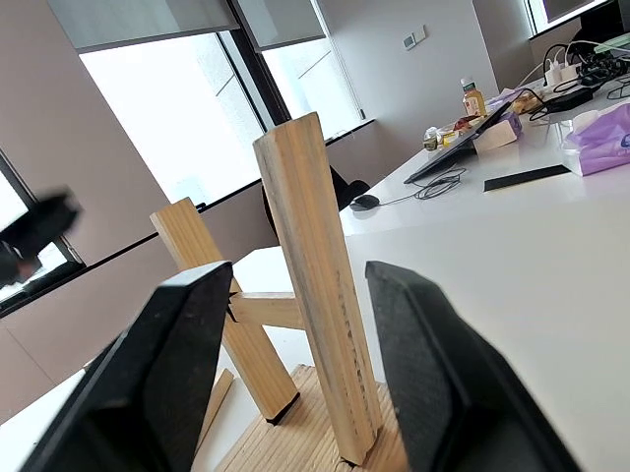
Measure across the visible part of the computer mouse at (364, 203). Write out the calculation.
True span: about 8.5 cm
Endpoints: (351, 203), (379, 203)
Span in the image = 379 - 351 = 28 px
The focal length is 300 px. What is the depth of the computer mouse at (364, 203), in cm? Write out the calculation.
Distance = focal length * true span / span in the image = 300 * 8.5 / 28 = 91.1 cm
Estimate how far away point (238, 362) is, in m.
0.263
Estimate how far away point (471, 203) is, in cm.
55.9
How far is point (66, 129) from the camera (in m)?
1.314
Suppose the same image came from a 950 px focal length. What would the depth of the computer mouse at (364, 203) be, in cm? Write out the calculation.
Distance = focal length * true span / span in the image = 950 * 8.5 / 28 = 288.4 cm
